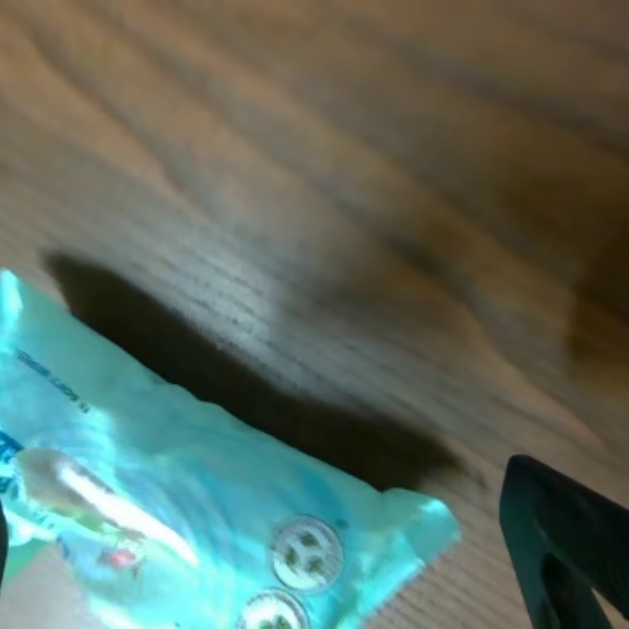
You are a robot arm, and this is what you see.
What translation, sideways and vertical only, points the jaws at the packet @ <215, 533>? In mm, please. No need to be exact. Left 4 mm, down 15 mm.
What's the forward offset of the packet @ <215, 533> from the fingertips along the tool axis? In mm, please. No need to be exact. 12 mm.
